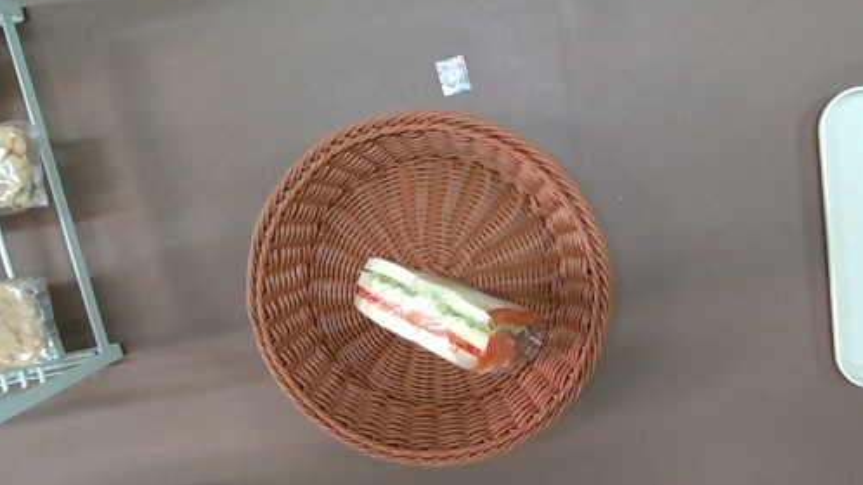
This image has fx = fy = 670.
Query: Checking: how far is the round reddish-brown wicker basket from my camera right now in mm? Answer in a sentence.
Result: It's 569 mm away.
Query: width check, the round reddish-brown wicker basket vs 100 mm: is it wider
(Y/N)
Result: Y
